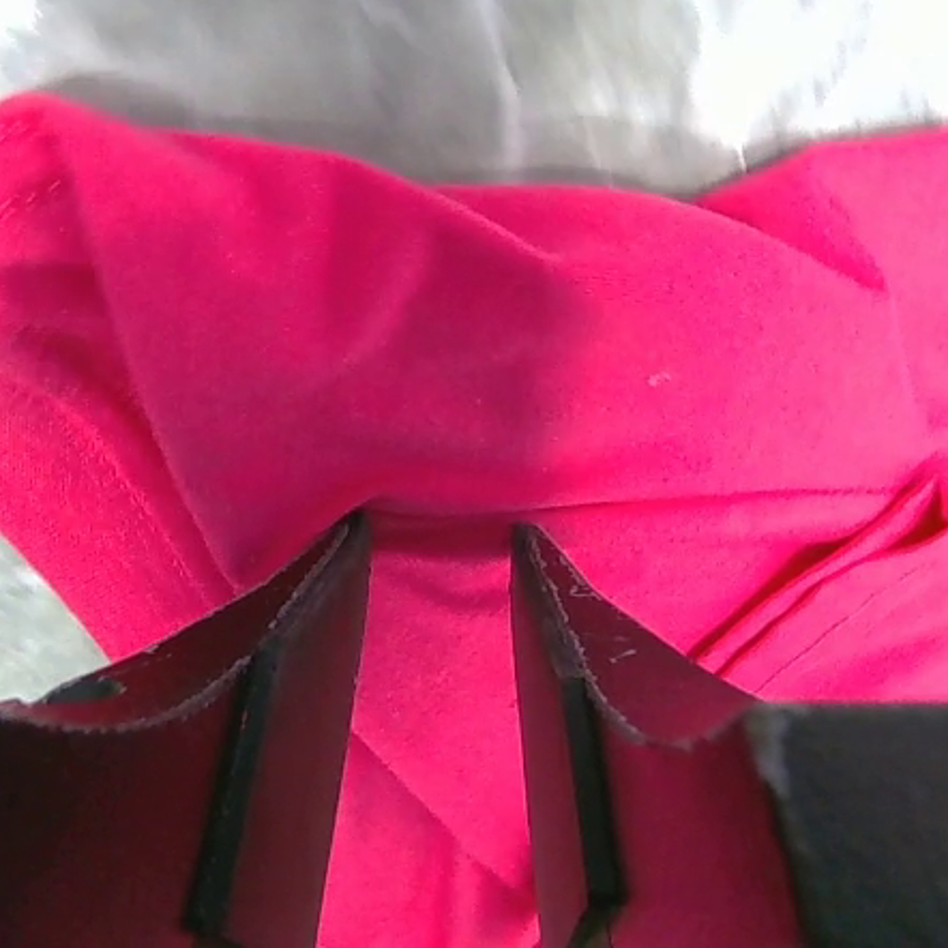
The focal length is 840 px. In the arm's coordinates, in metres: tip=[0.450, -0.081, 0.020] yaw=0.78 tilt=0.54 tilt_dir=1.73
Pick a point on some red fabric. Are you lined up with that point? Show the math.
Red fabric: at (826, 412)
Going straight down, the gripper lands at: (435, 538)
Offset right in the picture: about 0.076 m
Offset up in the picture: about 0.017 m
Picture right, in the arm's axes = (cos(yaw), sin(yaw)) = (cos(0.78), sin(0.78)) = (0.711, 0.703)
Picture up, in the arm's axes = (-sin(yaw), cos(yaw)) = (-0.703, 0.711)
Move = offset right * picture right + offset up * picture up = 0.076 * (0.711, 0.703) + 0.017 * (-0.703, 0.711) = (0.042, 0.066) m
Goal = tip + move = (0.450, -0.081) + (0.042, 0.066) = (0.492, -0.015) m
Length of the move = sqrt(0.042^2 + 0.066^2) = 0.078 m
Lined up (within 0.02 m)? 0.078 >= 0.02, so no
